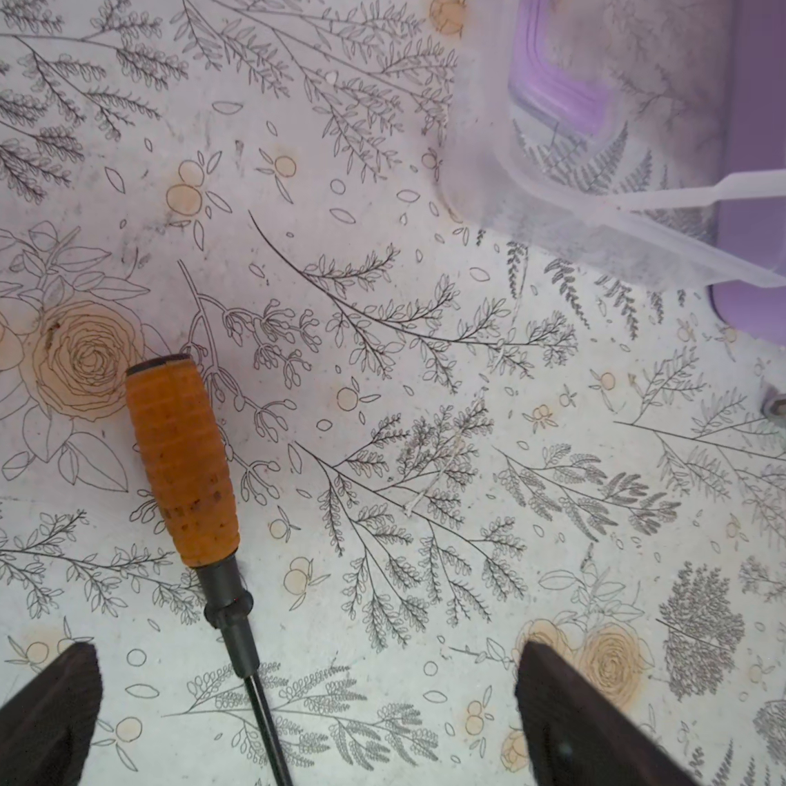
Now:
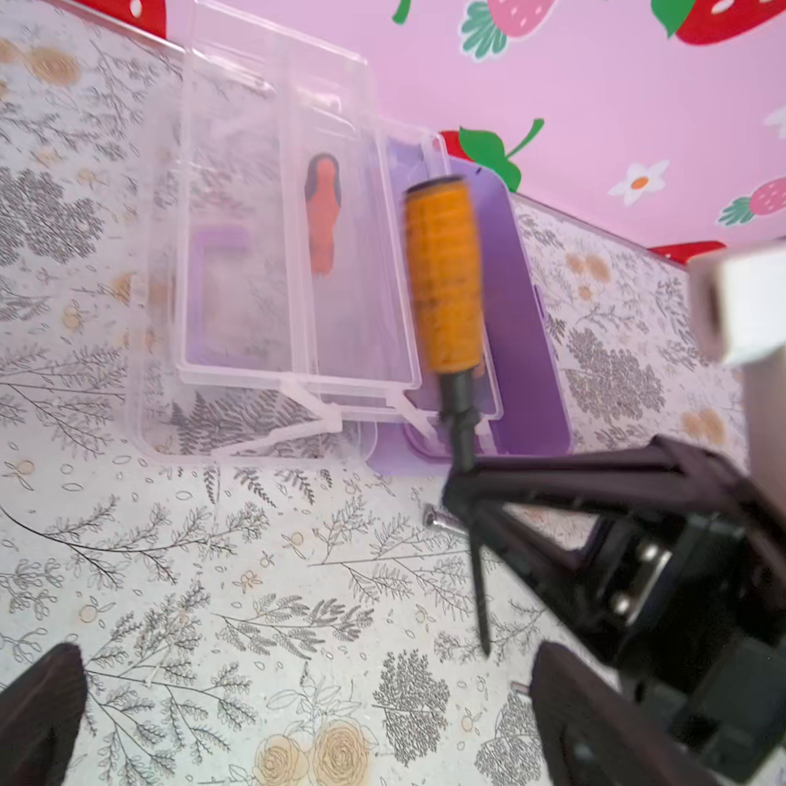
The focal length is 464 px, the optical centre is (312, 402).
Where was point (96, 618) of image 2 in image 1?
[355, 408]
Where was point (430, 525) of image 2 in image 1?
[774, 415]
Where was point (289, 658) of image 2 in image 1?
[573, 532]
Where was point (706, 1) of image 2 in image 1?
out of view
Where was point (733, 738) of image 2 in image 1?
moved
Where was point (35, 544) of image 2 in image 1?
[290, 282]
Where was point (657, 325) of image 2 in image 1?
out of view
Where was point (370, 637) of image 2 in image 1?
[669, 537]
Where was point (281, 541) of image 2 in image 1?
[588, 378]
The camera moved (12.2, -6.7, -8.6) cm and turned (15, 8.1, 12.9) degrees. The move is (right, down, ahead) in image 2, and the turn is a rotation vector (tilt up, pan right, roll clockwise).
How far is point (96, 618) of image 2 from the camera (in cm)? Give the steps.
Same point in image 1: (355, 408)
Lens distortion: small, but non-square pixels can throw off triangulation
Depth: about 26.9 cm
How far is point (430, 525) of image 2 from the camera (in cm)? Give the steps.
Same point in image 1: (774, 415)
Lens distortion: small
Without the rotation = (774, 415) rotated by (-15, -8.1, -12.9) degrees = (669, 442)
Shift in x = 669 - 430 = 239 px
Pixels from centre = 669 - 312 = 357 px
Depth = (focal length * move right - pixels from centre * move ahead) / shift = (464 * 12.2 - 357 * (-8.6)) / 239 = (5660.8 - (-3070.2)) / 239 = 8731 / 239 = 36.5 cm
